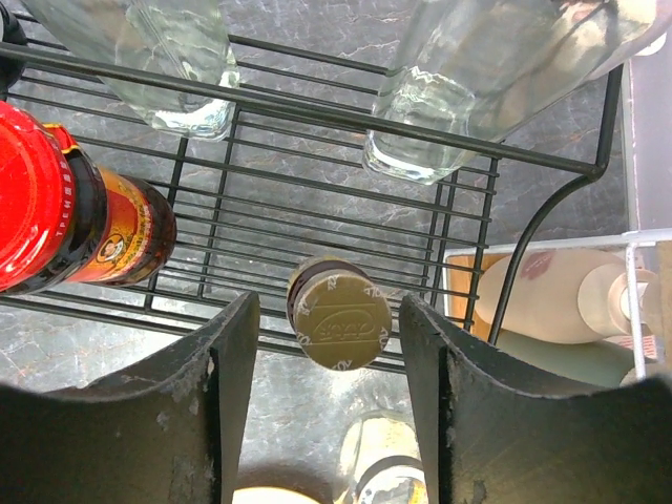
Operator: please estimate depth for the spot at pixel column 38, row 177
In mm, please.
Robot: 127 millimeters
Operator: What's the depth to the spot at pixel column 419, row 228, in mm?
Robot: 419 millimeters
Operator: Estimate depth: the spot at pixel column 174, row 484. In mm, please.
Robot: 73 millimeters
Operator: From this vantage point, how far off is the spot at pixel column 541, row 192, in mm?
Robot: 432 millimeters
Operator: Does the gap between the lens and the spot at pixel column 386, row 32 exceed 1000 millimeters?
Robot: No
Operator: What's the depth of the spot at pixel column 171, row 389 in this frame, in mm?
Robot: 70 millimeters
